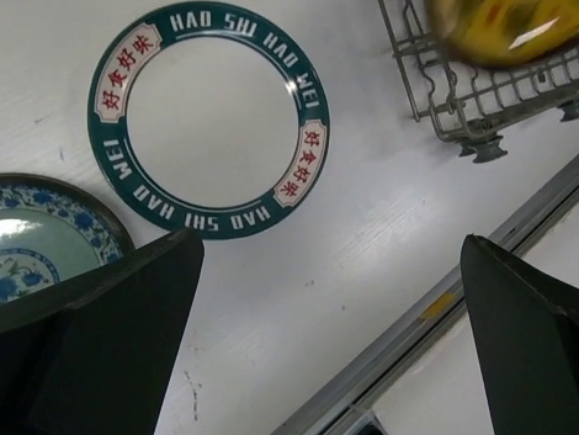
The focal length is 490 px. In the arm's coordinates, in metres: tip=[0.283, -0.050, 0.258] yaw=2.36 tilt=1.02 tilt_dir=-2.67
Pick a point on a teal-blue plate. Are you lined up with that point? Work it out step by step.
Teal-blue plate: at (28, 231)
Where the gripper would land if it went straight down: (194, 227)
Offset right in the image ≈ -0.108 m
Offset up in the image ≈ -0.002 m
Image right, in the arm's axes = (cos(yaw), sin(yaw)) = (cos(2.36), sin(2.36)) = (-0.710, 0.704)
Image up, in the arm's axes = (-sin(yaw), cos(yaw)) = (-0.704, -0.710)
Move = offset right × image right + offset up × image up = -0.108 × (-0.710, 0.704) + (-0.002) × (-0.704, -0.710) = (0.078, -0.075) m
Target = tip + move = (0.283, -0.050) + (0.078, -0.075) = (0.361, -0.125) m
Distance to move = √(0.078² + (-0.075)²) = 0.108 m
Lined up (within 0.02 m)? 0.108 ≥ 0.02, so no
